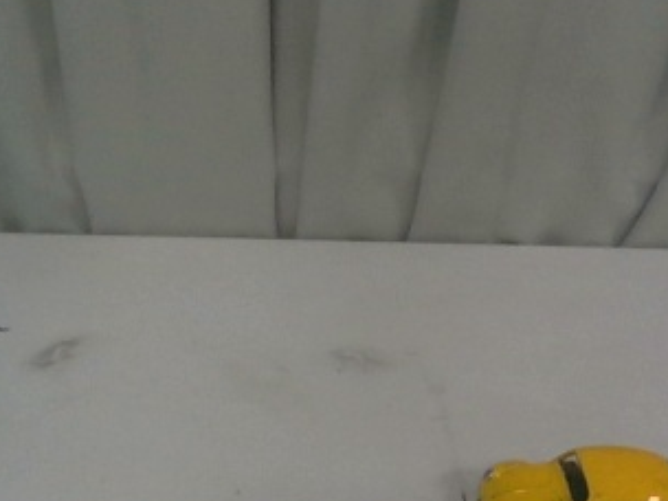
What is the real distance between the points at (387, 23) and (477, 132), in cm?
8.8
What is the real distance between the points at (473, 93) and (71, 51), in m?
0.231
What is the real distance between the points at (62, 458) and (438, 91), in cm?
29.9
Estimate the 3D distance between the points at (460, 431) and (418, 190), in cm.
17.6
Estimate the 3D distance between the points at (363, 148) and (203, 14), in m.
0.135
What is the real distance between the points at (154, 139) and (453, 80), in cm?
18.3
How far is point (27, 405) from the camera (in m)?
0.475
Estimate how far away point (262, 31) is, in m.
0.496
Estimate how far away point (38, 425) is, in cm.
46.5
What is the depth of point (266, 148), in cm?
54.2
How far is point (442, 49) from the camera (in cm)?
49.6
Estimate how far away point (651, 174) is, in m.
0.544
